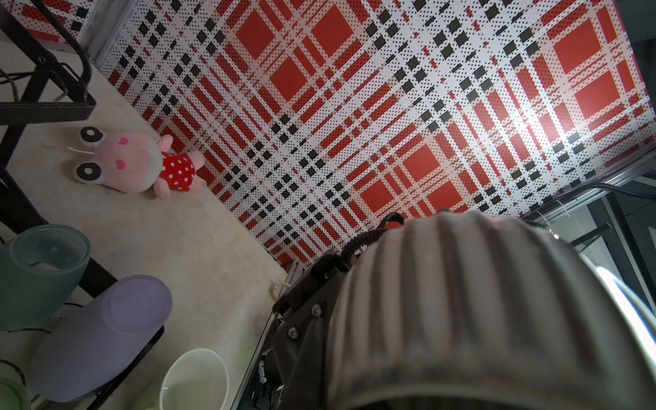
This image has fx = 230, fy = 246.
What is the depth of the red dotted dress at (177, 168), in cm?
48.0
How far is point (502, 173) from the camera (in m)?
0.60
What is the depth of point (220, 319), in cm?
45.7
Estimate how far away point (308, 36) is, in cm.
52.5
